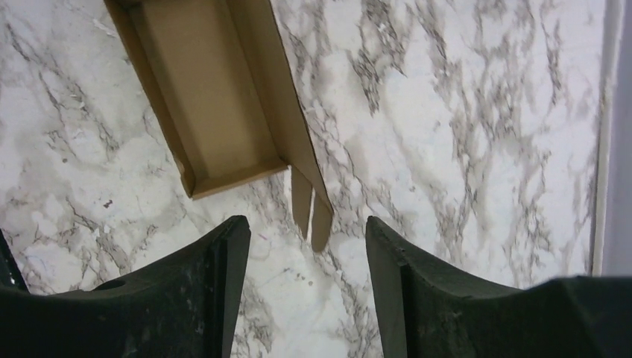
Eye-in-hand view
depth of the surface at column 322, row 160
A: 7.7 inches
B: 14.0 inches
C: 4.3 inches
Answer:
B
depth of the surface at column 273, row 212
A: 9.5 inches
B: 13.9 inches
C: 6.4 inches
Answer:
B
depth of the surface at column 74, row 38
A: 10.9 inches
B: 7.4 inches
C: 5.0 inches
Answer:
A
